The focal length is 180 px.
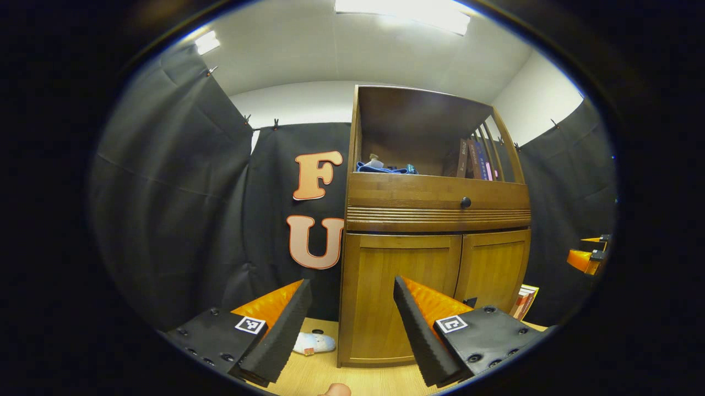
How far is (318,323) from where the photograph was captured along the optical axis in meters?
0.73

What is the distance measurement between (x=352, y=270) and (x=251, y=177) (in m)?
0.88

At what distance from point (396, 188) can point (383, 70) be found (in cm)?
214.7

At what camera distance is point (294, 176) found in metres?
0.95

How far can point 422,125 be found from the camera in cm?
71.2

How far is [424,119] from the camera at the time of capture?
0.68 metres

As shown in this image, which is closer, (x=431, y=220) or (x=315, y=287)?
(x=431, y=220)

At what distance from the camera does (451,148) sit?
0.79m

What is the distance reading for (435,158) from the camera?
0.84 meters

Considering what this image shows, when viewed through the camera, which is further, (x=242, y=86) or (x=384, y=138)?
(x=242, y=86)

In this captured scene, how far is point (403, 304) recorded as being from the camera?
4.14 inches

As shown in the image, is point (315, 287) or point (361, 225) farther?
point (315, 287)

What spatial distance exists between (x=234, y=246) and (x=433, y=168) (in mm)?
1137

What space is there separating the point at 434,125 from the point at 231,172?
106.6cm

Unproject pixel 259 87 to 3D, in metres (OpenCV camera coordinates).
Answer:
(-1.381, -1.908, 1.827)

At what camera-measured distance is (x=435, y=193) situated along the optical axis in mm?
376

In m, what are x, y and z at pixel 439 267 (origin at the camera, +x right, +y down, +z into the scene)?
(0.213, 0.184, 0.364)
